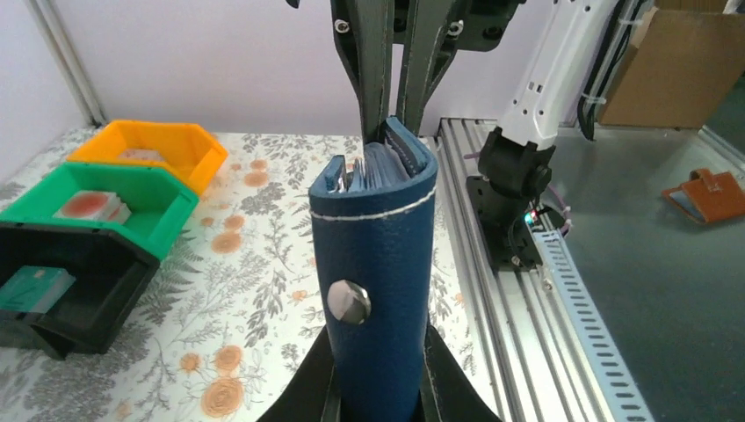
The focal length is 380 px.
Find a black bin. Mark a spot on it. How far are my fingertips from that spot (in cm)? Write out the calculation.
Where the fingertips would meet: at (381, 347), depth ≈ 9.5 cm
Black bin: at (112, 268), depth ≈ 46.3 cm
Forward = object depth − fingertip depth = 46.3 − 9.5 = 36.8 cm
Right of the fingertips ≈ -32.3 cm
Down from the fingertips ≈ 3.7 cm
Straight-line distance = √(forward² + right² + down²) = √(36.8² + (-32.3)² + 3.7²) = 49.1 cm
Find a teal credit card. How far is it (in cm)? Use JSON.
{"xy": [37, 285], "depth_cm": 44.1}
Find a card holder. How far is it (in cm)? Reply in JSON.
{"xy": [710, 197], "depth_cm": 59.4}
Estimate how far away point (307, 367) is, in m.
0.071
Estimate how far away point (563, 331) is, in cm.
44.3
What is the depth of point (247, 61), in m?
0.725
